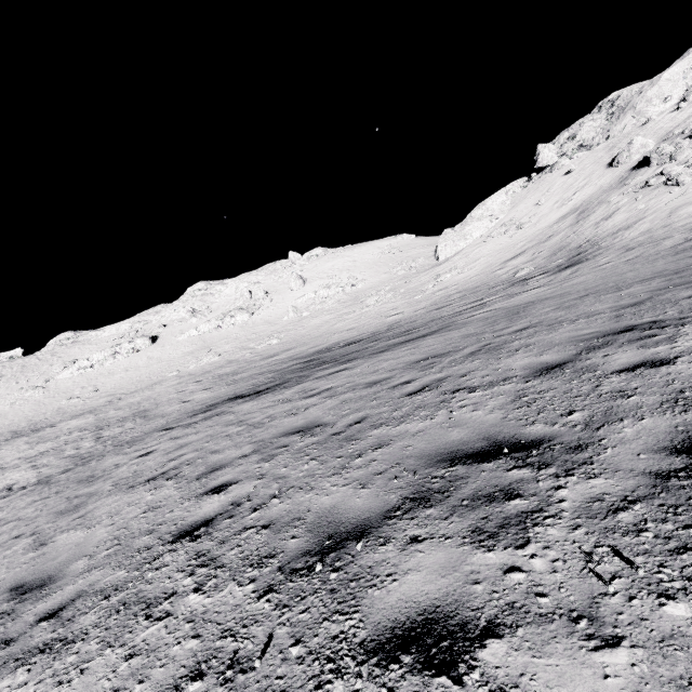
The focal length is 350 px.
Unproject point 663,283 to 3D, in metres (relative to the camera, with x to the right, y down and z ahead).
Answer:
(8.08, -1.58, 8.80)

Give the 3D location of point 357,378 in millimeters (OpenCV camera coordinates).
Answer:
(325, 943, 9898)

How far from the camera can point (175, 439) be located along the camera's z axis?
11180 mm

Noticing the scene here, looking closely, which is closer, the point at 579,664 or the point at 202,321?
the point at 579,664

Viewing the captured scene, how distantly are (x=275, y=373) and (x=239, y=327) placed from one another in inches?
1248

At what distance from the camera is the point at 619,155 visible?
32.1 meters

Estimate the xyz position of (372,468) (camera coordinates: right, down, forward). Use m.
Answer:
(0.30, 1.38, 3.88)

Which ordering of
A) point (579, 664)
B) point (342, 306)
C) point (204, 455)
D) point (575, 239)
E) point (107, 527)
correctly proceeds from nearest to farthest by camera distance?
point (579, 664) → point (107, 527) → point (204, 455) → point (575, 239) → point (342, 306)

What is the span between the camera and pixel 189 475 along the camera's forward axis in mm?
6469

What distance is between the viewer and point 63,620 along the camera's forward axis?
3.27m

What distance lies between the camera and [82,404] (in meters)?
38.2

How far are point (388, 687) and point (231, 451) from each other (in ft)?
19.7

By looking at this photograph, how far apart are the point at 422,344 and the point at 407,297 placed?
25.3 metres

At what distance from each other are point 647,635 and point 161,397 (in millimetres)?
33181

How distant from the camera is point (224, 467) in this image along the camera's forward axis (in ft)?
19.8

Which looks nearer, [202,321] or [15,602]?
[15,602]

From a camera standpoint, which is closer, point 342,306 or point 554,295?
point 554,295

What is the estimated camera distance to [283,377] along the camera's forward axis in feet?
55.6

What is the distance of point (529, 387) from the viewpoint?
4652mm

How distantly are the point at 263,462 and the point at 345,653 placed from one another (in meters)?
3.93

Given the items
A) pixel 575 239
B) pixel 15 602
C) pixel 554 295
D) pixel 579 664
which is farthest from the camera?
pixel 575 239

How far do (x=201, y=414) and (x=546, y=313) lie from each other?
13474 millimetres

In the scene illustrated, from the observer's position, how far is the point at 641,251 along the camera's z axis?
17.0 meters
